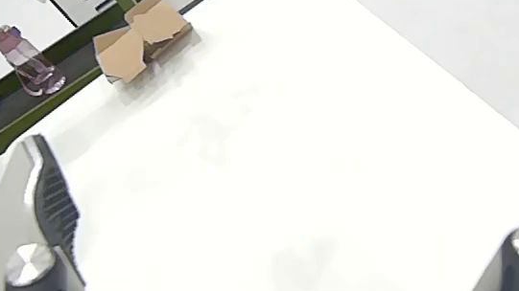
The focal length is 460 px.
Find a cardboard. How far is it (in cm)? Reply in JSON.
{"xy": [154, 23], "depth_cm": 66.9}
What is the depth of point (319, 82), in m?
0.501
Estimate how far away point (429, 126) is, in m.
0.400
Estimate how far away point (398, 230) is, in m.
0.353
